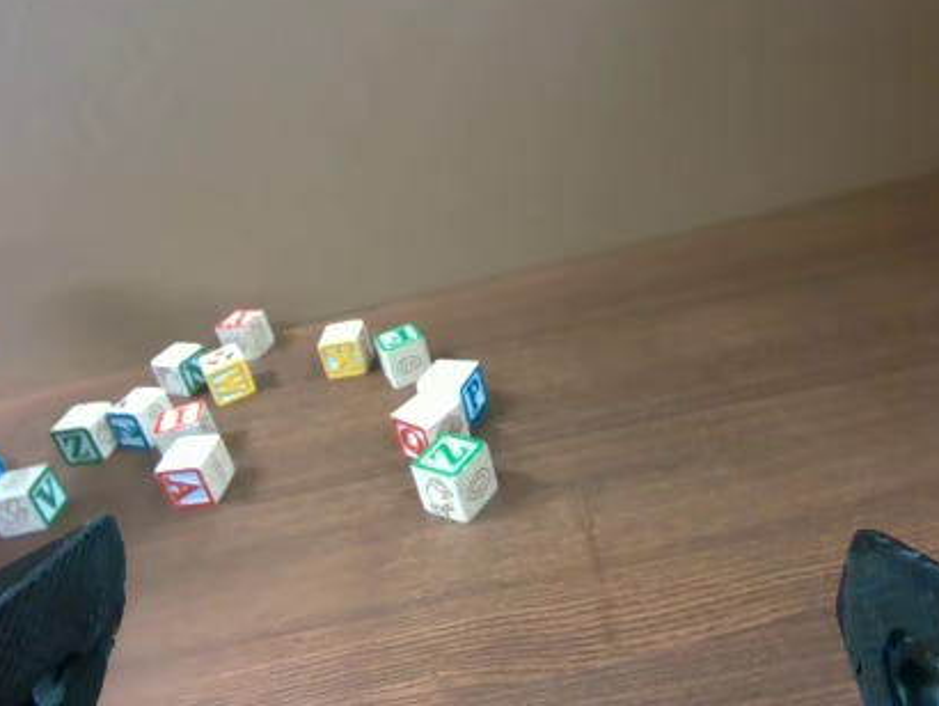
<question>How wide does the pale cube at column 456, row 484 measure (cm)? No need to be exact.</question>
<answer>About 5 centimetres across.</answer>
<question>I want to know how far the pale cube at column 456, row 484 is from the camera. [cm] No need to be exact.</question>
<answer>37 centimetres, roughly.</answer>
